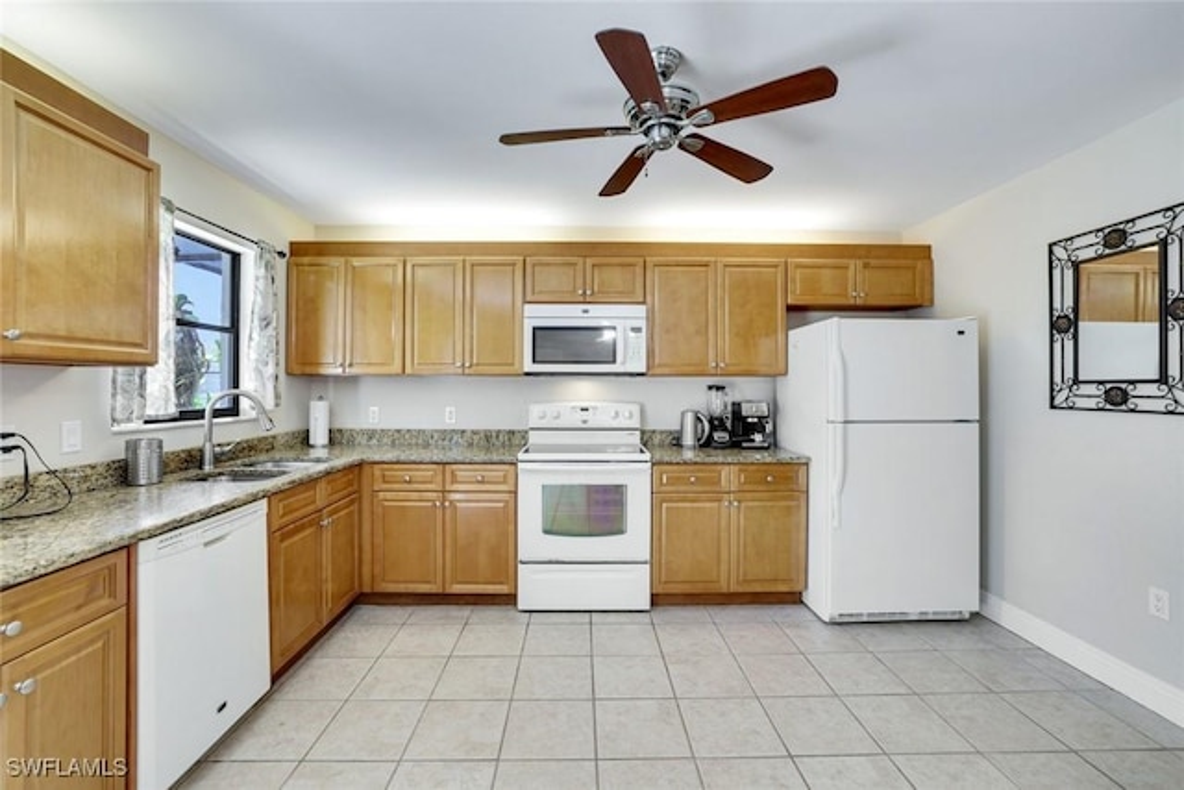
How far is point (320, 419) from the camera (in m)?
3.631
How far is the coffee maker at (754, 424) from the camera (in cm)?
360.0
